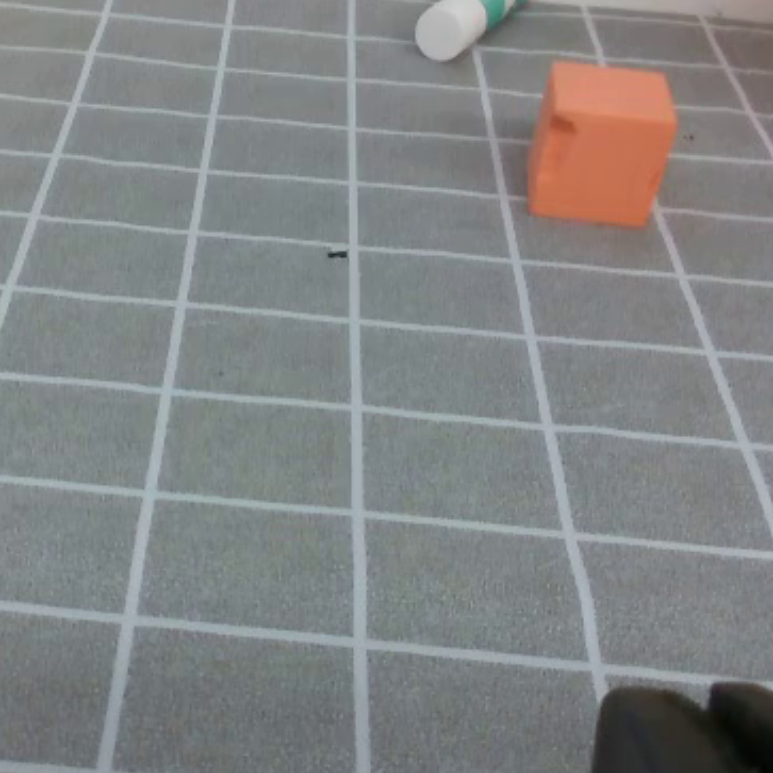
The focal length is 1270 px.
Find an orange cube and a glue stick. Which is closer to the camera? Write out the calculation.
Orange cube: at (605, 128), depth ~ 39.7 cm
Glue stick: at (458, 22), depth ~ 50.0 cm
Compare the depths: 39.7 < 50.0
Answer: orange cube
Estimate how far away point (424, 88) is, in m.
0.491
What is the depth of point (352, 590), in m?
0.287
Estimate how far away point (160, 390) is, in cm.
34.1
